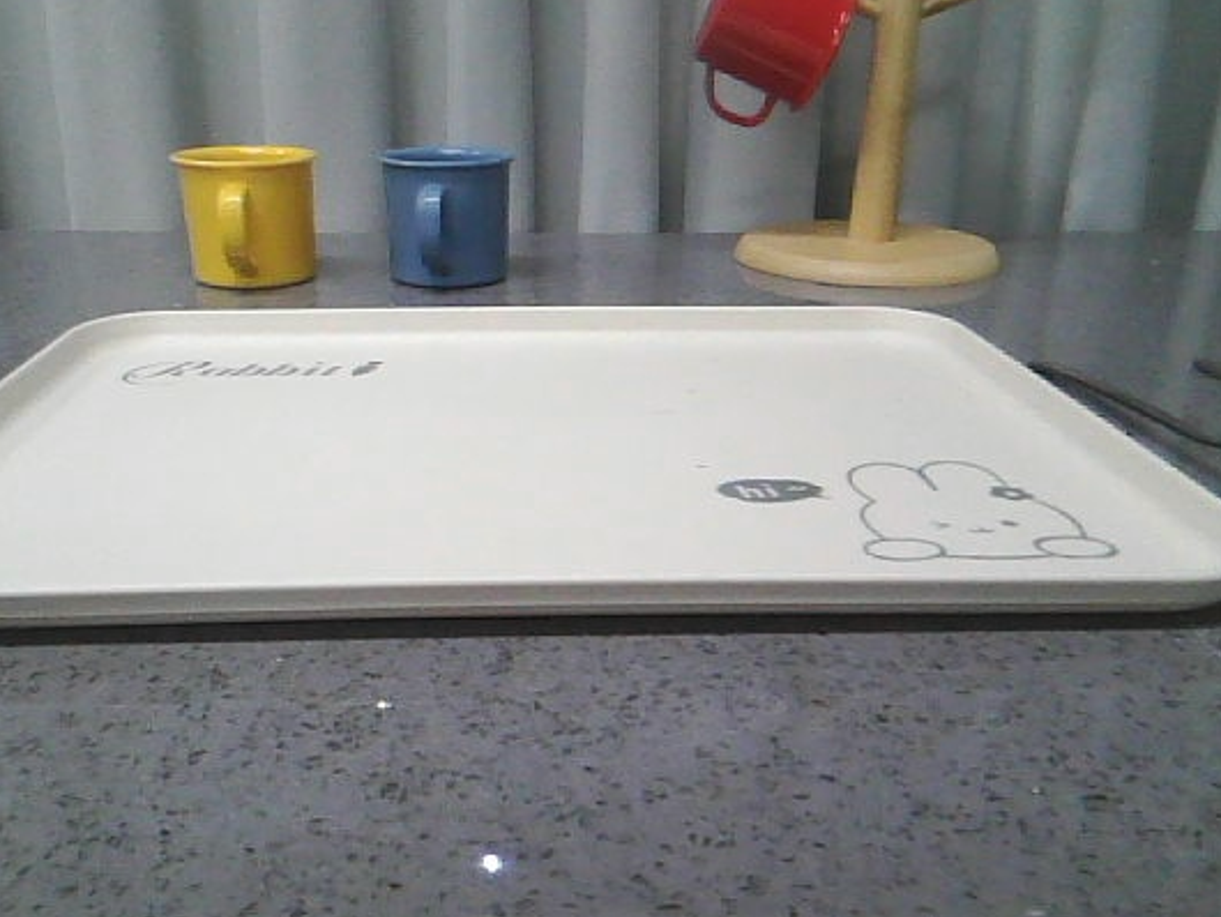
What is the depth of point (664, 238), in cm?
84.2
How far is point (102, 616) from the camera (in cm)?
26.7
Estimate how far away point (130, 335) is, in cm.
49.8
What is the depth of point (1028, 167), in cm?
82.6
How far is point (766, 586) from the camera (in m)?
0.267
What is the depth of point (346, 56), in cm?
73.9
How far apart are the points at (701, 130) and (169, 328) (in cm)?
43.2
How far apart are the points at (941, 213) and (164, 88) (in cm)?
53.4
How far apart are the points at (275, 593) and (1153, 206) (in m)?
0.821
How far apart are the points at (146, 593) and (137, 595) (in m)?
0.002
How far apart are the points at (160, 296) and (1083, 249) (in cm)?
64.0
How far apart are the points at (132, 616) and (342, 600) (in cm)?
5.0
